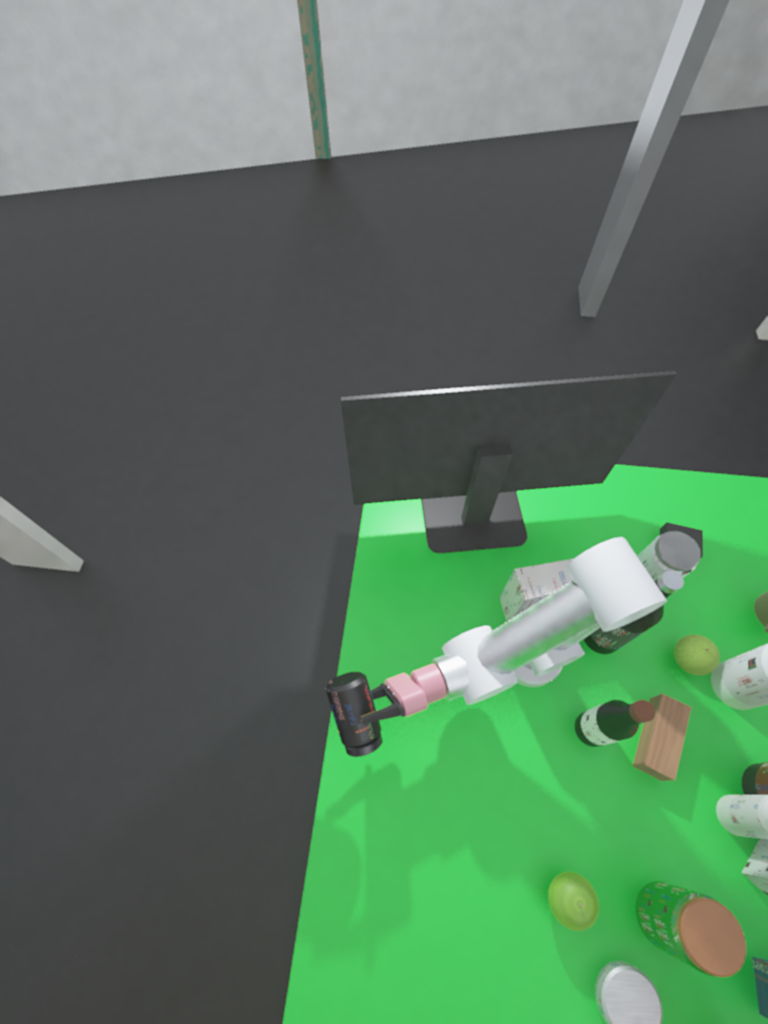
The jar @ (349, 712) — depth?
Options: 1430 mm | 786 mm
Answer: 786 mm
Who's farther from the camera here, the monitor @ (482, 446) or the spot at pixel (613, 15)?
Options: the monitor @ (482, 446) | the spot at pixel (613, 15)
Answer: the spot at pixel (613, 15)
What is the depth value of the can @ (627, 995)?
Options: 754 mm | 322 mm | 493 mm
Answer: 754 mm
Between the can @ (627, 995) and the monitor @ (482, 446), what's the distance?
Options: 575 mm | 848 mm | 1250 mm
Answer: 848 mm
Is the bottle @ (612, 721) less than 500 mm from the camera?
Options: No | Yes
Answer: No
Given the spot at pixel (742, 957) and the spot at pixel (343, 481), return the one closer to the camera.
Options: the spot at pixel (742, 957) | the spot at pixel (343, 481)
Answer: the spot at pixel (742, 957)
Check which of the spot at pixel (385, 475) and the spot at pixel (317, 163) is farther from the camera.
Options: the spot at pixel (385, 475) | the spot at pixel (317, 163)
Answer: the spot at pixel (317, 163)
